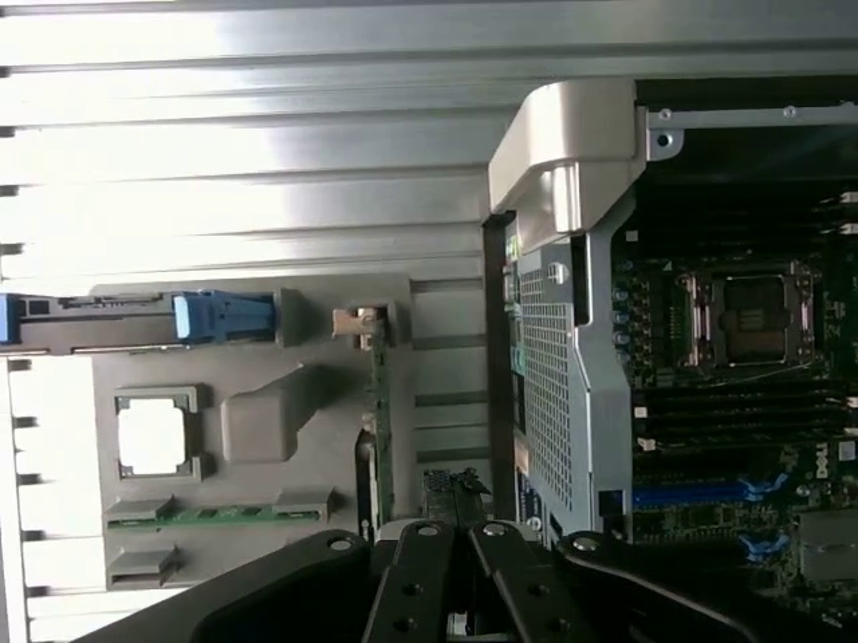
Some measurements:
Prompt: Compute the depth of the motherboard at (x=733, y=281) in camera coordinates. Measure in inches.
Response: about 13.9in

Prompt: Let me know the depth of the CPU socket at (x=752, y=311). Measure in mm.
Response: about 355mm

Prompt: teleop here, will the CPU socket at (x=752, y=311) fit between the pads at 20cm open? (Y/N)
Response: Y

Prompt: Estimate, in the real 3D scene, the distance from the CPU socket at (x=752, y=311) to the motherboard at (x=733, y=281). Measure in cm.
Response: about 2.4cm

